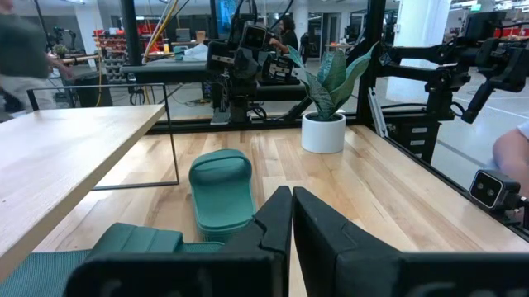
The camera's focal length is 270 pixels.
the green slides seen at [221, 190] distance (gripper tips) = 293mm.
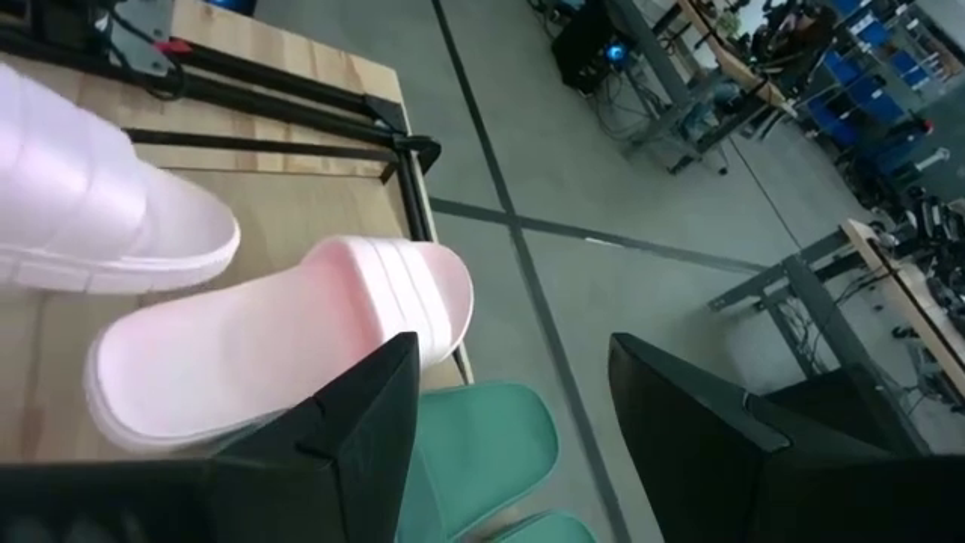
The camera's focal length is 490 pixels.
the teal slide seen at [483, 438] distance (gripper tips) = 239mm.
